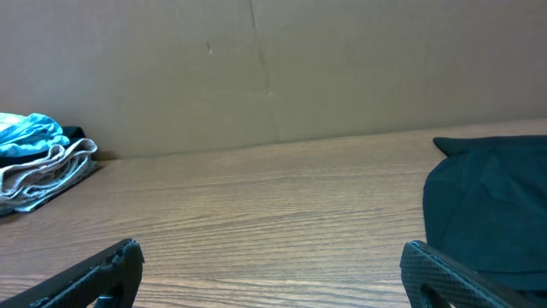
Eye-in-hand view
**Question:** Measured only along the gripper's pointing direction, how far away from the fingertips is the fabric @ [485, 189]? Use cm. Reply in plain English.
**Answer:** 23.6 cm ahead.

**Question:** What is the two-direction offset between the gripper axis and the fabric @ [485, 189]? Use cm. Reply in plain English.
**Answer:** Move the gripper 27.7 cm right and 12.0 cm down.

